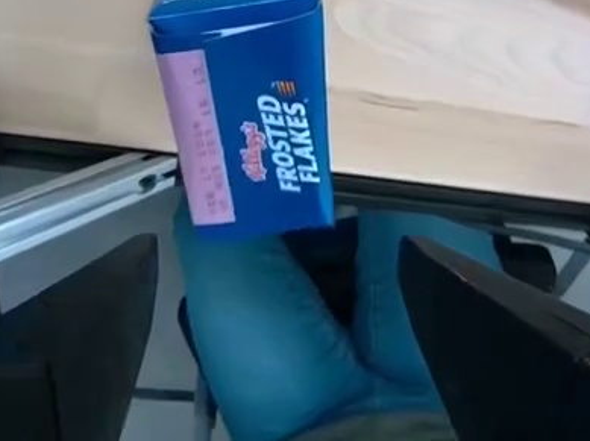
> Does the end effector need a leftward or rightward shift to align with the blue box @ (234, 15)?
Left
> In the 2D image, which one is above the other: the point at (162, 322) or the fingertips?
The fingertips
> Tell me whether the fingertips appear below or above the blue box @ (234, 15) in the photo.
Below
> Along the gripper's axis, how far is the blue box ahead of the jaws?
Approximately 25 millimeters
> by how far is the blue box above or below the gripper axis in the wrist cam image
Up by 50 millimeters
